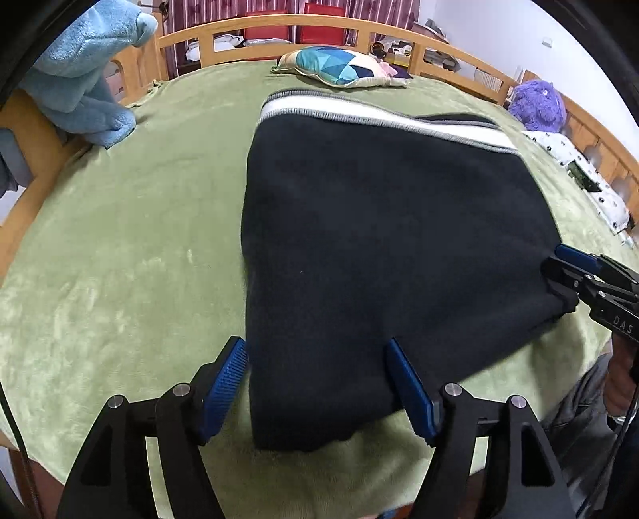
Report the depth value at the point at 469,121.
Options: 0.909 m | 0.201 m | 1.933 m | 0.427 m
0.201 m
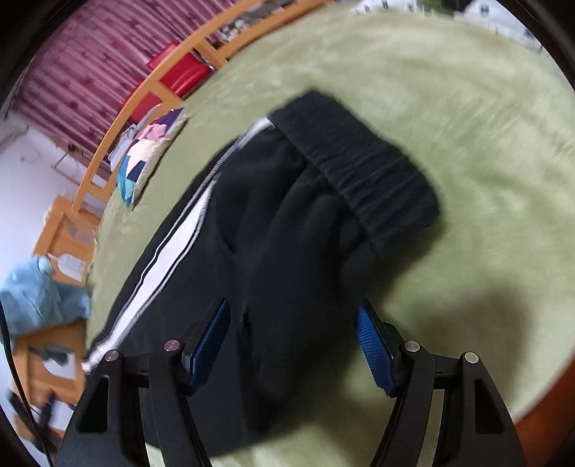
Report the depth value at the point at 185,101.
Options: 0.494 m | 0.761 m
0.761 m
